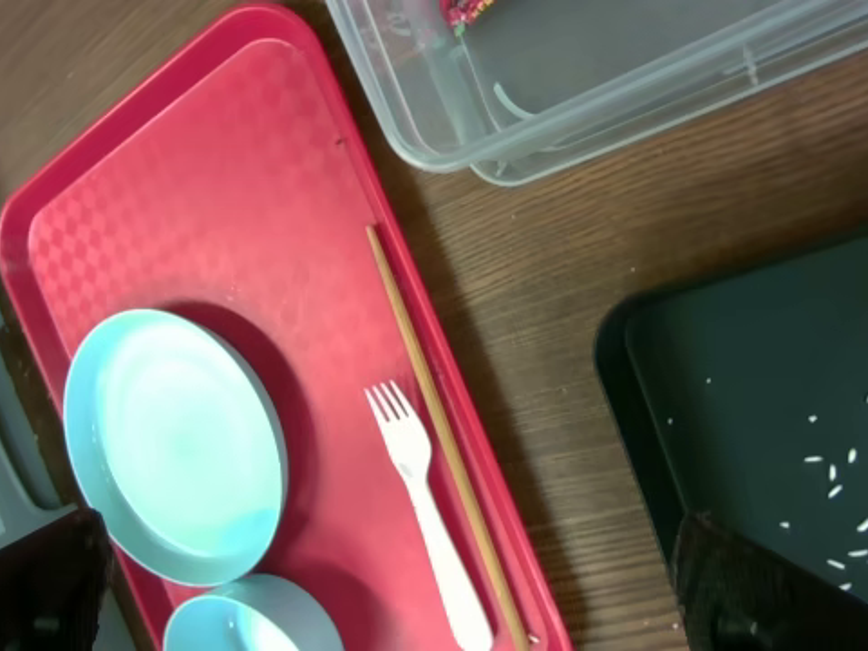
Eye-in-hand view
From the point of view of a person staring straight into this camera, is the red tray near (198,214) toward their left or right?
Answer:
right
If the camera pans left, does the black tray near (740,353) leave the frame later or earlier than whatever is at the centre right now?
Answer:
earlier
